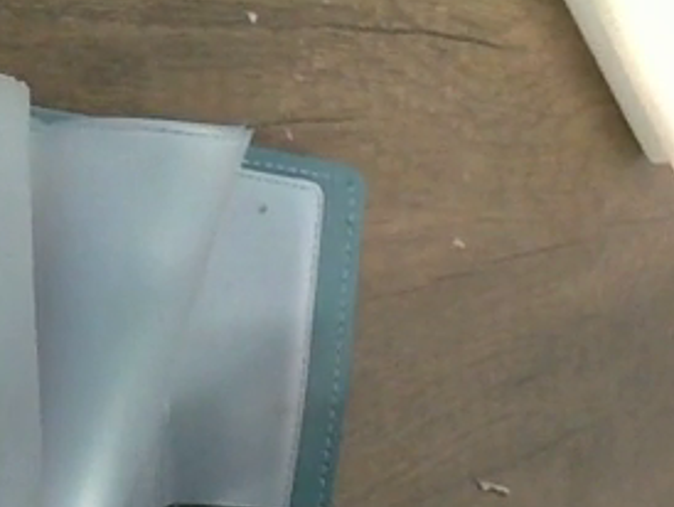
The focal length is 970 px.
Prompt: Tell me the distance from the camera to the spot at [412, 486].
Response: Roughly 9 inches

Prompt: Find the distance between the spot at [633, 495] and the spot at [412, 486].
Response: Roughly 5 inches

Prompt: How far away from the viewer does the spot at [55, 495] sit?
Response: Roughly 6 inches

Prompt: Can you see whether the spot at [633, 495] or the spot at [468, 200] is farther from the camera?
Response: The spot at [633, 495]

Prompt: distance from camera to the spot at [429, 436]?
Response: Roughly 9 inches

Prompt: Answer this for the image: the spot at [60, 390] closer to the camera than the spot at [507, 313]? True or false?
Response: True

